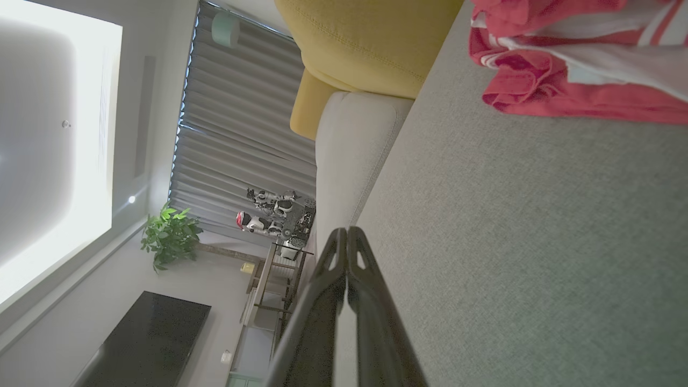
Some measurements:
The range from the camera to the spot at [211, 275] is 344.6 centimeters.
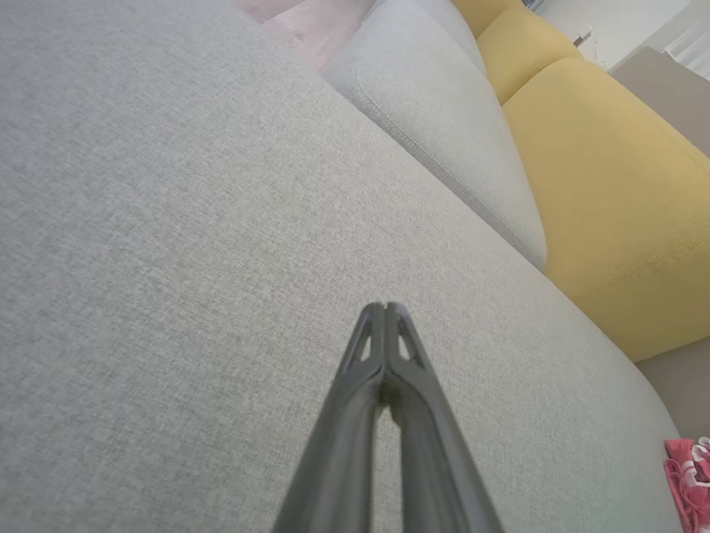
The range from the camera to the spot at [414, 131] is 58.8 centimeters.
